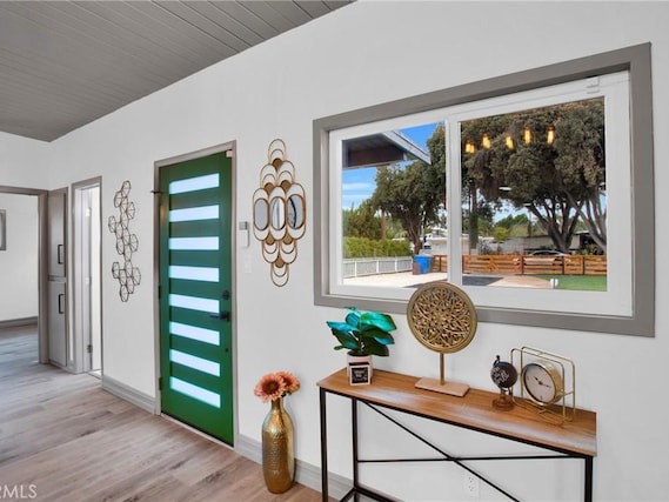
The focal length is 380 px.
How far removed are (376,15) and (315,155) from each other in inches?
30.4

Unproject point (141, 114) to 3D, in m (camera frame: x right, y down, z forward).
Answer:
(-1.67, -1.18, 3.32)

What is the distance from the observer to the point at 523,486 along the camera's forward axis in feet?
5.23

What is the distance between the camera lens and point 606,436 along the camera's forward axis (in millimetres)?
1436

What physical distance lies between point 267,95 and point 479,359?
6.40 ft

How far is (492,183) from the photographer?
5.78 feet

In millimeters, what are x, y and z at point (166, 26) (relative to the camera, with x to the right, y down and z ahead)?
(-978, -1308, 2232)

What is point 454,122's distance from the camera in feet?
5.94

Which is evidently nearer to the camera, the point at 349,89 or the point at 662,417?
the point at 662,417

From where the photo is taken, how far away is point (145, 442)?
276 cm

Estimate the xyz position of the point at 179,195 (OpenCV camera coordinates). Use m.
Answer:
(-1.23, -0.44, 3.03)

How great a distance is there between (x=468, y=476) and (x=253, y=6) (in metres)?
2.58

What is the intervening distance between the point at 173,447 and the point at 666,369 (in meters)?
2.84

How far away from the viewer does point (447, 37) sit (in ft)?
5.75

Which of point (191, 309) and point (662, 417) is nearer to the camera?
point (662, 417)

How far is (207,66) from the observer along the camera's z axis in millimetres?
2745

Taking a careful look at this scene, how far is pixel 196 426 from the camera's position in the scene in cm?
292

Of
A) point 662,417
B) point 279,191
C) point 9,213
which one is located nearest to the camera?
point 662,417

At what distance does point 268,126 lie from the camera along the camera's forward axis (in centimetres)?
242

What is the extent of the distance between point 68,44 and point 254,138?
1.28 m

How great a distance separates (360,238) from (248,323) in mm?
964

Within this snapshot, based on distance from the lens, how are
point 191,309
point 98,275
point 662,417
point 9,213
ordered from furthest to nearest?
point 9,213, point 98,275, point 191,309, point 662,417

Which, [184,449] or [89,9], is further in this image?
[184,449]
